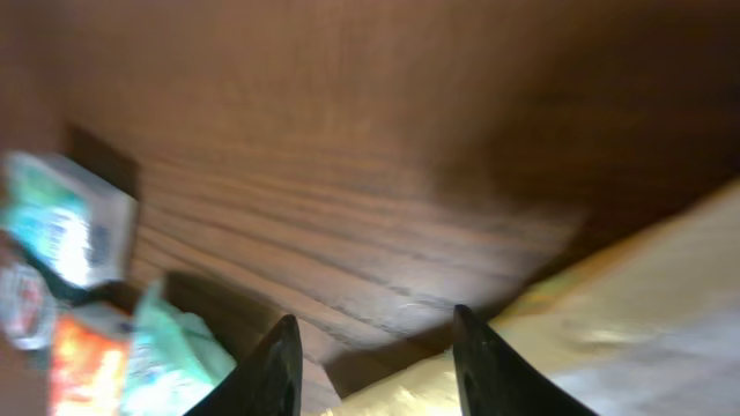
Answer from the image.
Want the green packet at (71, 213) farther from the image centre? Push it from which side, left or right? Right
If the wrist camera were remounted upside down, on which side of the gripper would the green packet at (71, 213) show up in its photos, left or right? Right
